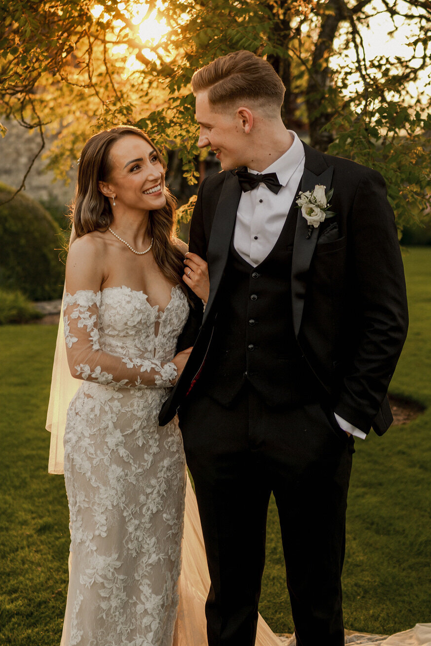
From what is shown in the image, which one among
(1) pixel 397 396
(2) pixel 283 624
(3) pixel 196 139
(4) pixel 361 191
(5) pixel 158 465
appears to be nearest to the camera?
(4) pixel 361 191

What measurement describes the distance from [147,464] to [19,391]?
19.1ft

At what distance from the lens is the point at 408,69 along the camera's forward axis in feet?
16.7

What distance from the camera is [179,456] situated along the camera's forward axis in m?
3.02

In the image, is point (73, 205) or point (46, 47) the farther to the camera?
point (46, 47)

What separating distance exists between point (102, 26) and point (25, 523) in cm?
334

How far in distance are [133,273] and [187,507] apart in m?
1.08

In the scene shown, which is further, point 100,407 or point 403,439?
point 403,439

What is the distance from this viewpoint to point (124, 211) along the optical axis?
2999 mm

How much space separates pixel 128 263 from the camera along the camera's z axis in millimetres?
2949

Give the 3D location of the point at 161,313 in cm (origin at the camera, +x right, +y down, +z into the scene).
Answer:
(-22, -4, 296)

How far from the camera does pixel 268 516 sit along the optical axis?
552 centimetres

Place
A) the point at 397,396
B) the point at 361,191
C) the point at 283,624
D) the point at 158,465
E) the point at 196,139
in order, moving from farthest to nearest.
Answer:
the point at 397,396 > the point at 196,139 > the point at 283,624 > the point at 158,465 > the point at 361,191

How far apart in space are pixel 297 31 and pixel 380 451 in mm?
3602

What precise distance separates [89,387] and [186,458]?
49 centimetres

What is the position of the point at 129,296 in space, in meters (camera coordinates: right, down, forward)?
(-0.33, -0.10, 2.87)

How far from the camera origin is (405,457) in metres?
6.49

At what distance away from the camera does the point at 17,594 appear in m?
4.20

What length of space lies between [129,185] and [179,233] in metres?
4.65

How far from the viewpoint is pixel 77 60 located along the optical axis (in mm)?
5743

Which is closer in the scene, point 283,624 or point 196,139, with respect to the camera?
point 283,624

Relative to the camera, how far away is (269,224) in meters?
2.60

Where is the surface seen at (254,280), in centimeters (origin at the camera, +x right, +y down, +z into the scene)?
(13, -14, 256)
